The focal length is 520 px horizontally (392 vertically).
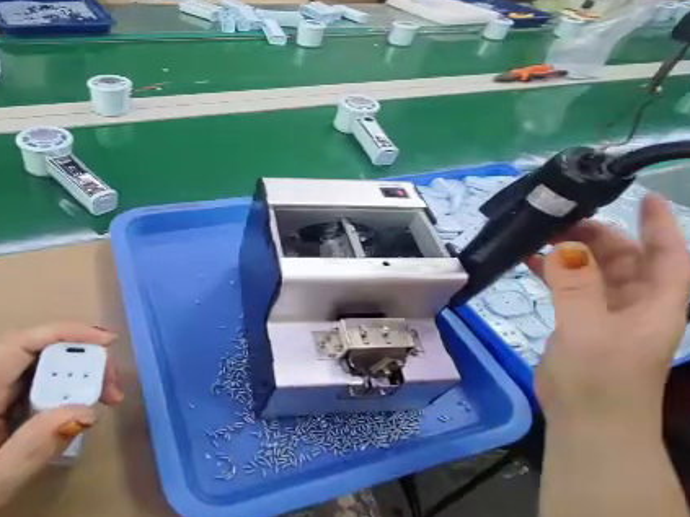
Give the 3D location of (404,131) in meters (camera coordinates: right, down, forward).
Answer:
(0.511, -1.483, 4.508)

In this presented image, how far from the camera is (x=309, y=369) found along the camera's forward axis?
34.8cm

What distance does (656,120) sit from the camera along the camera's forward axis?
131.3 centimetres

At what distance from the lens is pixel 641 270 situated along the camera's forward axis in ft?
1.041

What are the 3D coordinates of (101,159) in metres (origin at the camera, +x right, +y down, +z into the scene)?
(-0.353, -0.187, 0.685)

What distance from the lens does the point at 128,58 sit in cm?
92.7

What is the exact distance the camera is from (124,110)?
65.8 centimetres

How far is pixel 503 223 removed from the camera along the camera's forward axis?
32.5cm

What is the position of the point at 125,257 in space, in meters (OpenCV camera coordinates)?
(-0.195, 0.000, 0.440)

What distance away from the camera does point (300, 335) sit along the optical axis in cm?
36.2

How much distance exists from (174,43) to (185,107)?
0.405m

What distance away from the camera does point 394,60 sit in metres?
1.213

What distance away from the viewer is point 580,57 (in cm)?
112.9
